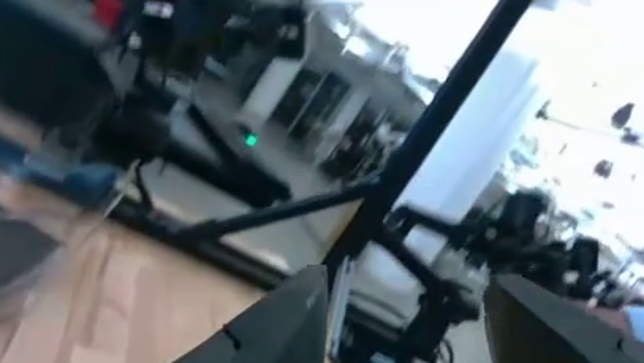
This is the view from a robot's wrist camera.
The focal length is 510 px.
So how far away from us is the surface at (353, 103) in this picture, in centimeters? 414.2 cm
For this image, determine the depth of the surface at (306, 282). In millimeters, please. 96 mm
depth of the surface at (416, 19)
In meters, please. 4.356 m
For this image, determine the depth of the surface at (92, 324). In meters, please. 0.481 m
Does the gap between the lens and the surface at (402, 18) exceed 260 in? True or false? false
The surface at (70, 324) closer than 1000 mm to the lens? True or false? true
